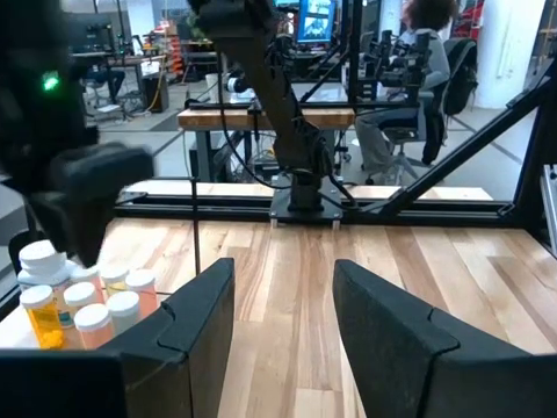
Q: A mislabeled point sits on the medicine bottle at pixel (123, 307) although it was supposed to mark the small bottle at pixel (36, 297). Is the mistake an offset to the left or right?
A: right
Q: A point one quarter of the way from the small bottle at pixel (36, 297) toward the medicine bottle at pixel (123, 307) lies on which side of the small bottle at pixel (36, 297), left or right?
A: right
